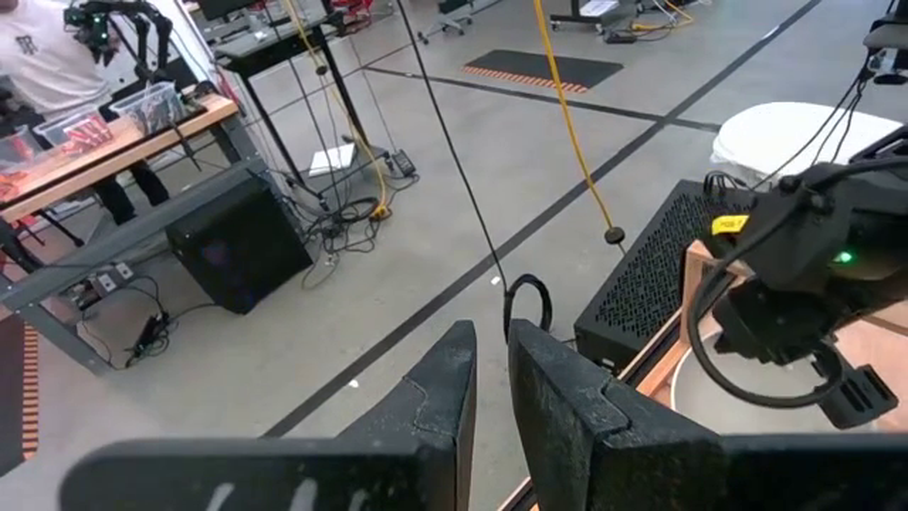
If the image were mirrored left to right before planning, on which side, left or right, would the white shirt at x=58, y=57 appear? Right.
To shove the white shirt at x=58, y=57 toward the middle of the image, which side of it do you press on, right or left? Left.
